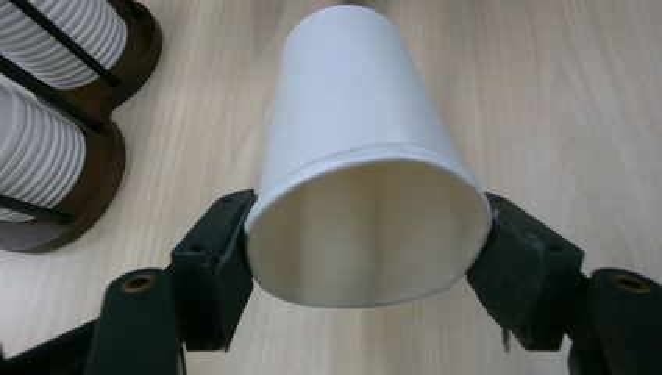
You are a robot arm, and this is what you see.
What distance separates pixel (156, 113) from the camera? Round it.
24 cm

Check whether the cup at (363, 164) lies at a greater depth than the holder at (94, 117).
no

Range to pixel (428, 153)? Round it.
7 cm

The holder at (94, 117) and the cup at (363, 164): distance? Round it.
24 cm

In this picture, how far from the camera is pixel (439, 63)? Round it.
21 cm

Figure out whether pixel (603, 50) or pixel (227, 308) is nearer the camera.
pixel (227, 308)

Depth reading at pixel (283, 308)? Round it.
18 cm

